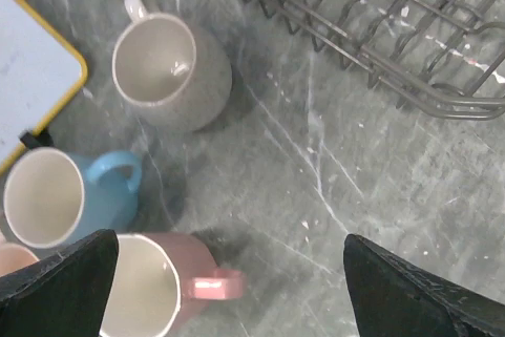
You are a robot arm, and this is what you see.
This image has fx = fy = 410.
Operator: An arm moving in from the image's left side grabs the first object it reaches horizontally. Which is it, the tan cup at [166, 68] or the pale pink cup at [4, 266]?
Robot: The pale pink cup.
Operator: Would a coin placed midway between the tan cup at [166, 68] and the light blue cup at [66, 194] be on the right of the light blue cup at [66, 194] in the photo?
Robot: Yes.
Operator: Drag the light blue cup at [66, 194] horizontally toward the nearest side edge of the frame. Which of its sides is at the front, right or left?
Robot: Left.
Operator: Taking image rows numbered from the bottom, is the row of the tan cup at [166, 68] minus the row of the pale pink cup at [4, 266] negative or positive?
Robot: Positive.
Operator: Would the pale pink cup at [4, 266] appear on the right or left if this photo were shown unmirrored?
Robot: Left.
